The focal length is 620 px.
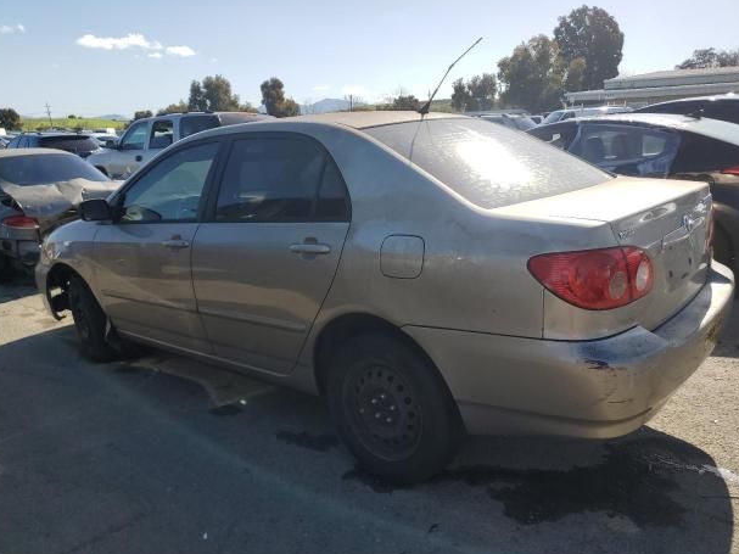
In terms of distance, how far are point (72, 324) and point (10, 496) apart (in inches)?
125

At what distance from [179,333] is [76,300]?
4.90 feet

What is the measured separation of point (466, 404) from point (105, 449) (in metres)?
2.15

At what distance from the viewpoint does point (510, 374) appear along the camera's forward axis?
7.88 ft

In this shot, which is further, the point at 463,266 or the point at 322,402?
the point at 322,402

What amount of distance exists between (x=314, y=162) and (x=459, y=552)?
6.30ft

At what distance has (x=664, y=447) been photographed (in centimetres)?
311

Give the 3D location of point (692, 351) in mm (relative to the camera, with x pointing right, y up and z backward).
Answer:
(1356, -312, -2582)

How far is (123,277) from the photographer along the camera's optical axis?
13.8ft

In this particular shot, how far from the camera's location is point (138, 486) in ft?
10.1

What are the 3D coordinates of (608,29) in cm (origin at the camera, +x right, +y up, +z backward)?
(2851, 2952, -7358)

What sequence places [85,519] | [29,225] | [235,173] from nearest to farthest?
1. [85,519]
2. [235,173]
3. [29,225]

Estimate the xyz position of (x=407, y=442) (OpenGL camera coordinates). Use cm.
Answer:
(18, -77, -286)

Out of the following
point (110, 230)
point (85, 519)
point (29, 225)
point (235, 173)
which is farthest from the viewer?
point (29, 225)

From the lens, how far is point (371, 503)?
2.84 meters

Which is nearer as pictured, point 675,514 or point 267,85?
point 675,514

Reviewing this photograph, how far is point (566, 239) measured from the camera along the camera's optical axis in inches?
90.5

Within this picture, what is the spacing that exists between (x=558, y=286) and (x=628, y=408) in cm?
54

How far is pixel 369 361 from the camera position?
2.85m

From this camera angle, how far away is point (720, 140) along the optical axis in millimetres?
5186

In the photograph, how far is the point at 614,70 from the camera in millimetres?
74248

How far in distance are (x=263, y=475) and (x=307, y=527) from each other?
1.73 feet
